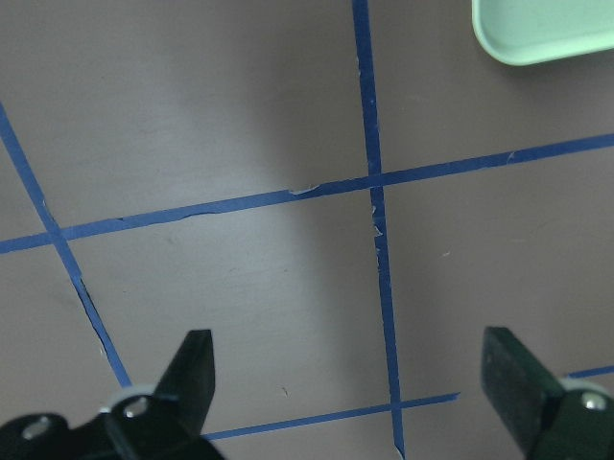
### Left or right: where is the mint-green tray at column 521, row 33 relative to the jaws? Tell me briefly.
Right.

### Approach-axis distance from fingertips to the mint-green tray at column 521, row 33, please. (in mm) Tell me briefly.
Looks like 165 millimetres.

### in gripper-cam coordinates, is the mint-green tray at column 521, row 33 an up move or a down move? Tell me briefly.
Up, in its own frame.

